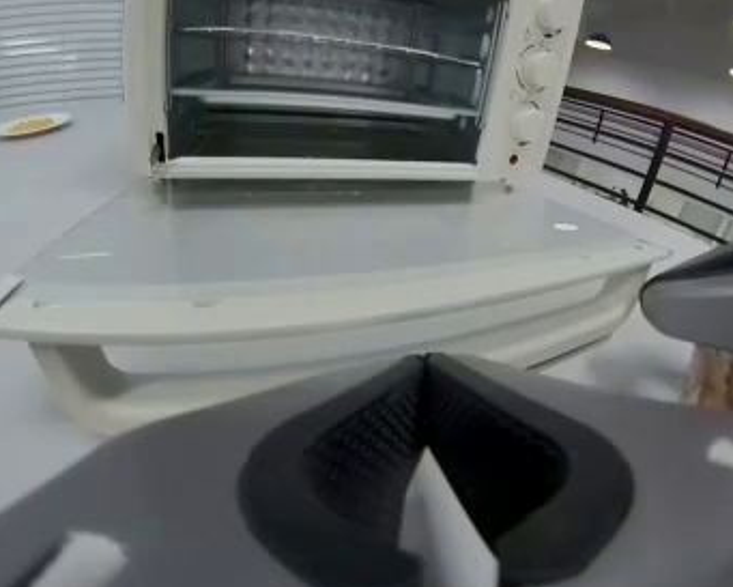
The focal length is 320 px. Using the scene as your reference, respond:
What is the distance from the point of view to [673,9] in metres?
2.105

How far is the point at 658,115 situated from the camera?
114.9 centimetres

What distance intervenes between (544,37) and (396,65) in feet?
0.884

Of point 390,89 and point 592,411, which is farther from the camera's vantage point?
point 390,89

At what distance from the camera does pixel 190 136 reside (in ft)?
0.868

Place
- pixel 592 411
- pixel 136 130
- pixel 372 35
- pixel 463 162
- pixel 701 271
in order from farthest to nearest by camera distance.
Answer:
1. pixel 372 35
2. pixel 463 162
3. pixel 136 130
4. pixel 701 271
5. pixel 592 411

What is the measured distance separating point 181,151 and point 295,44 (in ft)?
0.879

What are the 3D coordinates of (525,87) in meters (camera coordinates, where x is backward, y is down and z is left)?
(-0.260, -0.208, -0.165)

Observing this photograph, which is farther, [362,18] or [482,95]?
[362,18]

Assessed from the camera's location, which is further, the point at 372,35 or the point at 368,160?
the point at 372,35

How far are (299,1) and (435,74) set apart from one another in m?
0.227

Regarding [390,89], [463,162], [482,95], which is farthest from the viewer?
[390,89]

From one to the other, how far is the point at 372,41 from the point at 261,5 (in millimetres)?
178

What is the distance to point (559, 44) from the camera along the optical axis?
0.762 feet

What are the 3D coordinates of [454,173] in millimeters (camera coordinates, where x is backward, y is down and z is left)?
(-319, -127, -94)

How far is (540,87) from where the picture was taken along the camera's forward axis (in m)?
0.256

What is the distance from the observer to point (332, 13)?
0.352m

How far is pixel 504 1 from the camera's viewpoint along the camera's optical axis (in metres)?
0.214

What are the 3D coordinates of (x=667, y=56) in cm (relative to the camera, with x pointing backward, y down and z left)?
(-276.7, -334.5, -467.2)

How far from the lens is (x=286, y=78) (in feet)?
1.337

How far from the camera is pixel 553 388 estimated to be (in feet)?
0.250

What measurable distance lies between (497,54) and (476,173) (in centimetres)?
13.2

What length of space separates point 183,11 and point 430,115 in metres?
0.259
